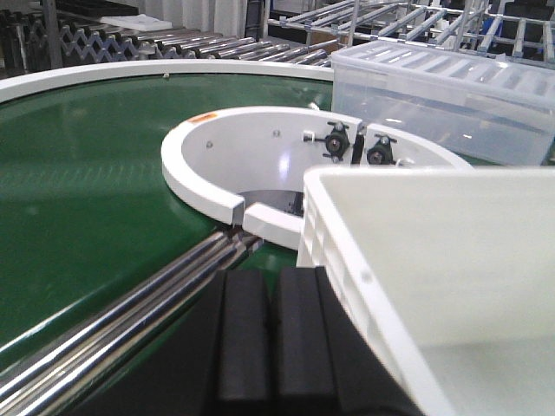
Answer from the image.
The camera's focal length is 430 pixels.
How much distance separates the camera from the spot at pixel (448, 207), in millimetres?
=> ~404 millimetres
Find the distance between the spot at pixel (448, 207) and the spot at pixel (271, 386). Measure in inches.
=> ~14.4 inches
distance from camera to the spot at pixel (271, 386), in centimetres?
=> ~8.1 centimetres
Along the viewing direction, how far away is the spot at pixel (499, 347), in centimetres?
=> ~49.7 centimetres
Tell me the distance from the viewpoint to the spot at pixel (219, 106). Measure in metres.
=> ~1.308 metres
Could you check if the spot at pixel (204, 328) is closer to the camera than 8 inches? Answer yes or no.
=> Yes
